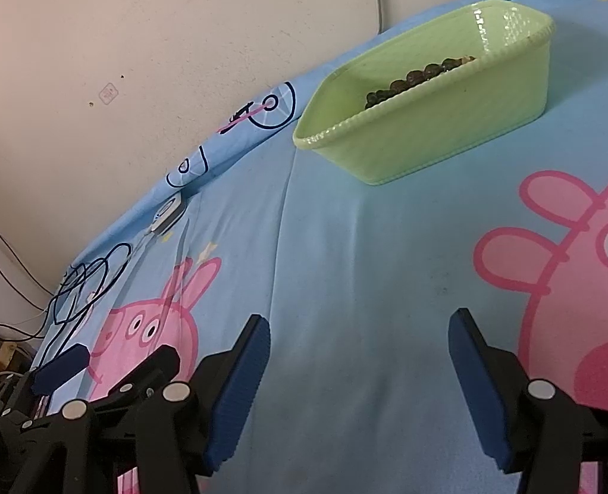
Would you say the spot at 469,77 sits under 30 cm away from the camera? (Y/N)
Y.
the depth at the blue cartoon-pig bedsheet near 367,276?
Along the camera's viewing axis, the blue cartoon-pig bedsheet near 367,276 is 17.8 cm out.
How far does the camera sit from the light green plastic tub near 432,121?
Judging by eye, the light green plastic tub near 432,121 is 17.9 cm from the camera.
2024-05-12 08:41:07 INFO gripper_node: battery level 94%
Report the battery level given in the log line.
94%
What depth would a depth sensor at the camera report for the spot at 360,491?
The spot at 360,491 has a depth from the camera of 10.7 cm.
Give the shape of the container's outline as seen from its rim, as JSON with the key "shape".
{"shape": "rectangular"}
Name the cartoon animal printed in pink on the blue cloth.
a pig
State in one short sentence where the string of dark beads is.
The string of dark beads is in the light green container.
